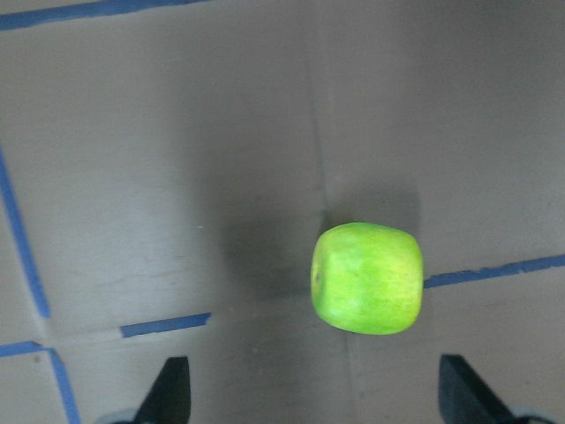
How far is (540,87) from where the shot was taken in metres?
0.31

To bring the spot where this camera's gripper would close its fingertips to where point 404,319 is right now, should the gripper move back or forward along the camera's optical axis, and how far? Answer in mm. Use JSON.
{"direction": "forward", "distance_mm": 104}

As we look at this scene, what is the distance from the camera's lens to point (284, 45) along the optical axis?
0.29 m

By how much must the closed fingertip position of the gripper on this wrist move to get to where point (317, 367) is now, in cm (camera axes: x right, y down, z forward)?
(1.4, 7.3, 18.4)

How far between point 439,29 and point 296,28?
105 mm

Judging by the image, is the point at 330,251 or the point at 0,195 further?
the point at 0,195

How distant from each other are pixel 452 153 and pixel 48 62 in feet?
0.99

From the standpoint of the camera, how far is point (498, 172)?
0.32 meters

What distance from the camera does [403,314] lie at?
0.862ft

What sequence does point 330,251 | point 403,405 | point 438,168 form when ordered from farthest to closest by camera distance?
1. point 403,405
2. point 438,168
3. point 330,251

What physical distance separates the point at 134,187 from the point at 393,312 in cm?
20.4

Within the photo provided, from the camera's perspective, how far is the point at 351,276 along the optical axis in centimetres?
25.8

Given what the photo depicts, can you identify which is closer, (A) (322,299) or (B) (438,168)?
(A) (322,299)

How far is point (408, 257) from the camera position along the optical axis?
262mm

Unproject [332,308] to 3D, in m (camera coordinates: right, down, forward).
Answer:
(0.030, 0.064, 0.267)

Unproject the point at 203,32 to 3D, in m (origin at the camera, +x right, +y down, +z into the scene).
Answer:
(-0.058, -0.126, 0.288)

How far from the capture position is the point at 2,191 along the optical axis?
30.0 centimetres

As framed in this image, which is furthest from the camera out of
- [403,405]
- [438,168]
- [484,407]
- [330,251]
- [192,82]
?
[403,405]

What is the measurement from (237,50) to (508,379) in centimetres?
35.7

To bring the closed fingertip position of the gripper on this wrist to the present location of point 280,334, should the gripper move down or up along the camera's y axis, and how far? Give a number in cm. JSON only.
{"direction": "down", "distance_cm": 4.3}

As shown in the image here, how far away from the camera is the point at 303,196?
315 millimetres

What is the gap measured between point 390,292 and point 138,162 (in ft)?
0.66

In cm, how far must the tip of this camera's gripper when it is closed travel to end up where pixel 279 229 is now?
16.5

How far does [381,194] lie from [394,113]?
0.204 feet

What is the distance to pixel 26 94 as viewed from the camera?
288 millimetres

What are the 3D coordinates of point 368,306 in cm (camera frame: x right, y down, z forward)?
(5.2, 6.0, 25.9)

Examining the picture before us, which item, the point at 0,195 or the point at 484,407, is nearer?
the point at 484,407
